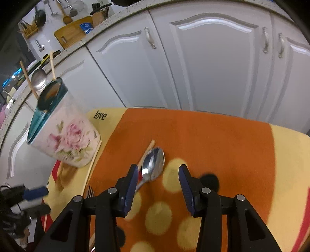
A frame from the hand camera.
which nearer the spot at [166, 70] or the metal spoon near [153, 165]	metal spoon near [153, 165]
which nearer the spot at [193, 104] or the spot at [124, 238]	spot at [124, 238]
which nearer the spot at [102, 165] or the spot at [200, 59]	spot at [102, 165]
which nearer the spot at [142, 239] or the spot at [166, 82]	spot at [142, 239]
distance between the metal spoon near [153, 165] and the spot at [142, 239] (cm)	9
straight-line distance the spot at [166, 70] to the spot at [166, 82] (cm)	7
